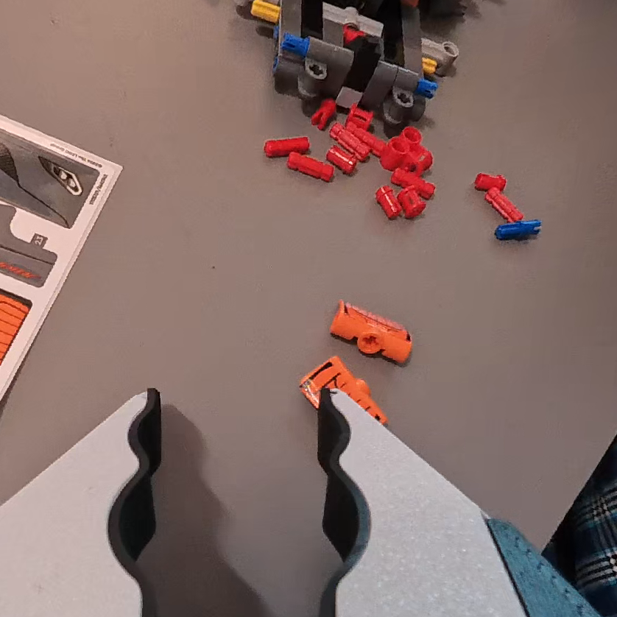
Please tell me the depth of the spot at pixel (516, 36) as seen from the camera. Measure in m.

0.300

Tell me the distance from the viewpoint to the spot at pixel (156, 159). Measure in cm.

20.0

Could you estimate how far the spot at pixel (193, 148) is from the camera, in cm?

20.8

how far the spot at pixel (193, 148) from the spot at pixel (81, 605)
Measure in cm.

16.5

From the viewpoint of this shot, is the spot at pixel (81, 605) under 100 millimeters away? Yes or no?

Yes

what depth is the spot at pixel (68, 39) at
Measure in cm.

21.4

